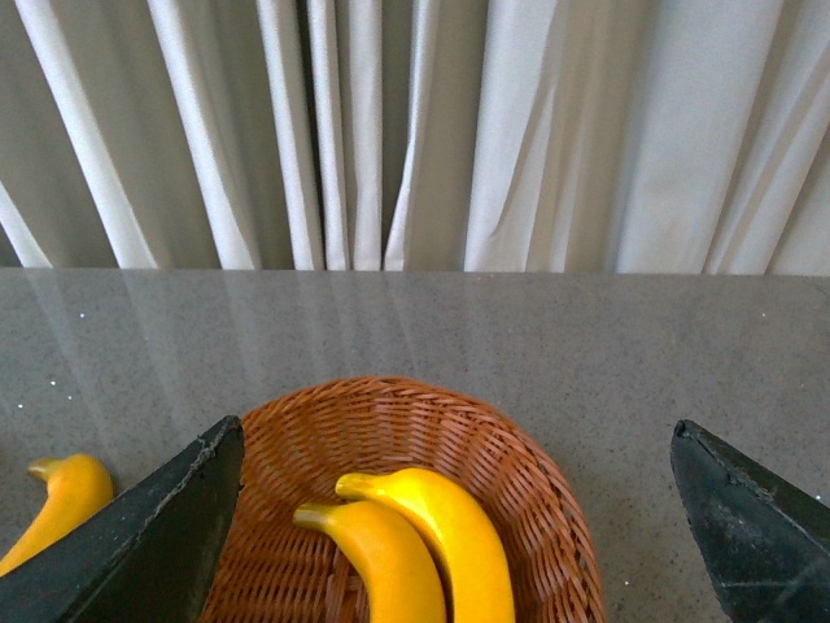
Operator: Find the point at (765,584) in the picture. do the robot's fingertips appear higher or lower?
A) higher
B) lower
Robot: A)
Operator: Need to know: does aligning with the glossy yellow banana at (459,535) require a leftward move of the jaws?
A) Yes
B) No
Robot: B)
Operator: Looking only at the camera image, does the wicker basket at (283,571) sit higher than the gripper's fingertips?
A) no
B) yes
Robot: A)
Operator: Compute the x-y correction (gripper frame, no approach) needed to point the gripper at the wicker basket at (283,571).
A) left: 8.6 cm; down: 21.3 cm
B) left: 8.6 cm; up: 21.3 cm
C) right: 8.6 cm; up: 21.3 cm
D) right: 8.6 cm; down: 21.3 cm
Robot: A)
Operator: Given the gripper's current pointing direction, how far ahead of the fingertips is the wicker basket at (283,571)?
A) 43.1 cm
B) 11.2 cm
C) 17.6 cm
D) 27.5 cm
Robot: B)
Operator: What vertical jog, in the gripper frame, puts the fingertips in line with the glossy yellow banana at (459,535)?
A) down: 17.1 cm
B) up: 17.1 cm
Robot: A)
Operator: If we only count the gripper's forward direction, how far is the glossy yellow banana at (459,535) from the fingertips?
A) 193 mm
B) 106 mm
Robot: B)
